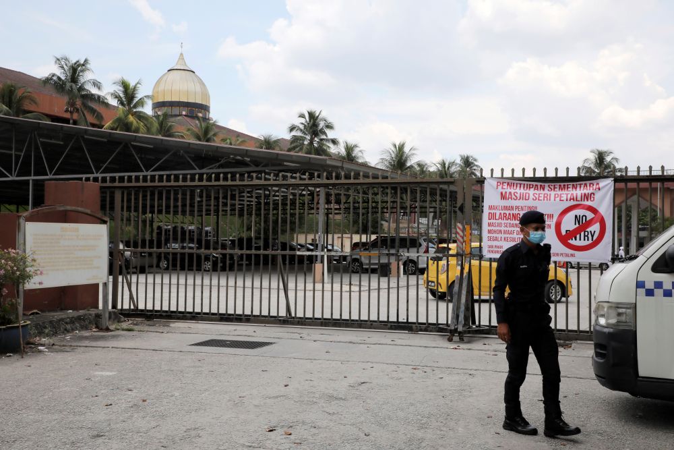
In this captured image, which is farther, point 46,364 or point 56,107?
point 56,107

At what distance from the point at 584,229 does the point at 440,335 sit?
249 cm

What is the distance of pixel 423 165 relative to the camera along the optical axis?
209ft

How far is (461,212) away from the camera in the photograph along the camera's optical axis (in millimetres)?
8992

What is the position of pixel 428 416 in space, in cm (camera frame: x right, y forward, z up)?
(75, 521, -157)

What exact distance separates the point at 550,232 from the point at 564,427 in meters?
4.27

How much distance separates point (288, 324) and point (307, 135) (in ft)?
171

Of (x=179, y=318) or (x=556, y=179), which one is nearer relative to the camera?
(x=556, y=179)

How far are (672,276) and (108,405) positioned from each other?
473 centimetres

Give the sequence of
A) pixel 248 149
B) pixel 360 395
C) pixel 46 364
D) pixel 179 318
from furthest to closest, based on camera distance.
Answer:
pixel 248 149
pixel 179 318
pixel 46 364
pixel 360 395

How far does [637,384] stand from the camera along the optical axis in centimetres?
487

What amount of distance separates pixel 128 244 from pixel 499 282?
9.08m

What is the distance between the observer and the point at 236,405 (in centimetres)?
552

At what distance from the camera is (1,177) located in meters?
30.5

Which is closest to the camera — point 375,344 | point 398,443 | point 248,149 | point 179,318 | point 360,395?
point 398,443

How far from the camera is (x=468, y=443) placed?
4.58 metres

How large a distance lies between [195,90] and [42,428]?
6505 cm

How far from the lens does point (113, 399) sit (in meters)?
5.72

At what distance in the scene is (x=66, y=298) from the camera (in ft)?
32.7

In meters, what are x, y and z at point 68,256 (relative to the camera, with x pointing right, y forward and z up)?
(-3.80, 9.02, -0.44)

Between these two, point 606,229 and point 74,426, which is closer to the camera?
point 74,426

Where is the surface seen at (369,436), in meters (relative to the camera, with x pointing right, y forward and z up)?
(0.24, 4.70, -1.56)

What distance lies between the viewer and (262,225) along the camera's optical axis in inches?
397
